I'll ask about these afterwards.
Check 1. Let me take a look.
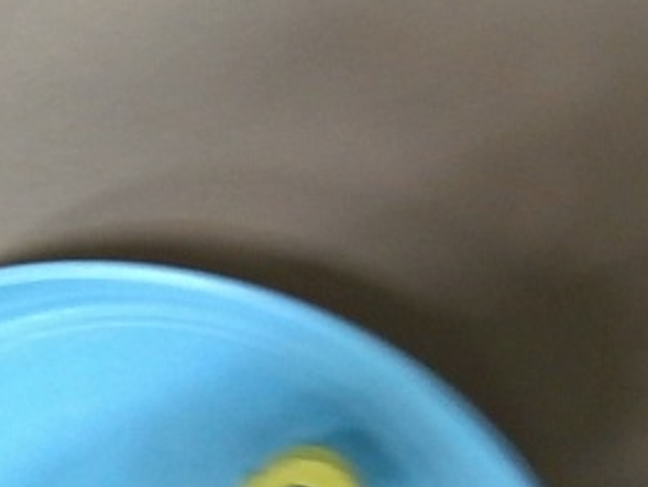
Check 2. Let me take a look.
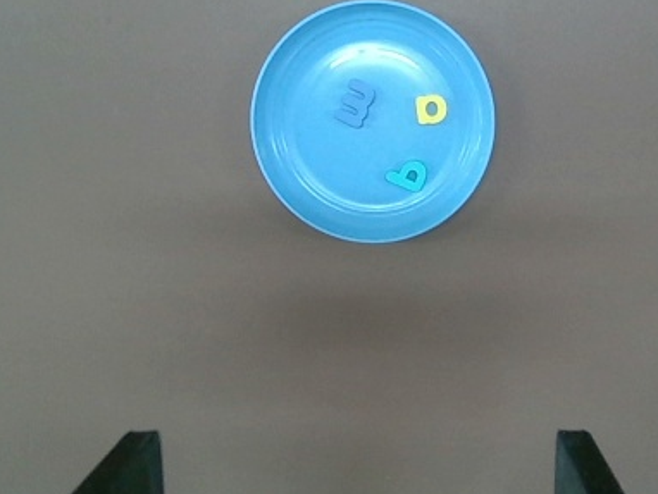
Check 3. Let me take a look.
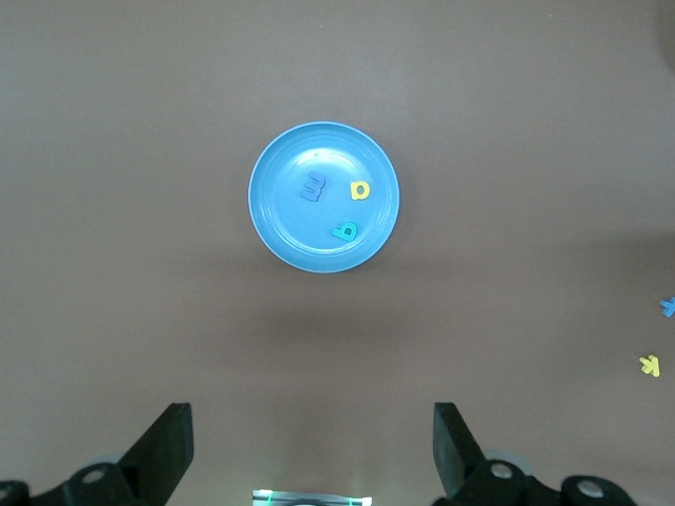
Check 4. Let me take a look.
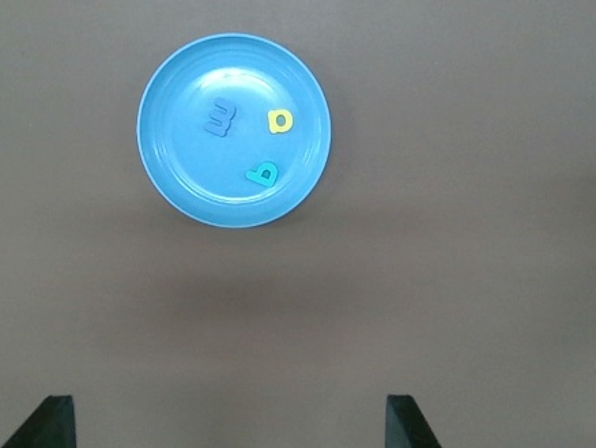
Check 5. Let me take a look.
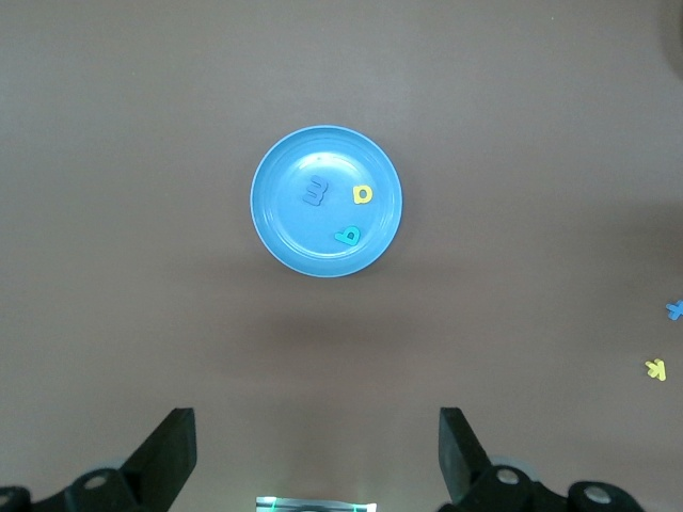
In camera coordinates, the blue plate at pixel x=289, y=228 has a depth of 0.562 m.
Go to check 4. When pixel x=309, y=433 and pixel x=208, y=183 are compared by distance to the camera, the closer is pixel x=208, y=183.
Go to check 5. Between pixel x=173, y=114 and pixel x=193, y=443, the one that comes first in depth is pixel x=193, y=443.
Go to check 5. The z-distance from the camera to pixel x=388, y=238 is 0.548 m.
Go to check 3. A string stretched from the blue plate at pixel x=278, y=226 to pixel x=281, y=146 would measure 0.106 m.
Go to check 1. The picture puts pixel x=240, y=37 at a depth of 0.190 m.
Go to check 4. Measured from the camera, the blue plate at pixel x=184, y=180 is 0.554 m away.
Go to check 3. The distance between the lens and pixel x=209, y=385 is 0.619 m.
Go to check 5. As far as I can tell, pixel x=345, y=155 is 0.542 m from the camera.
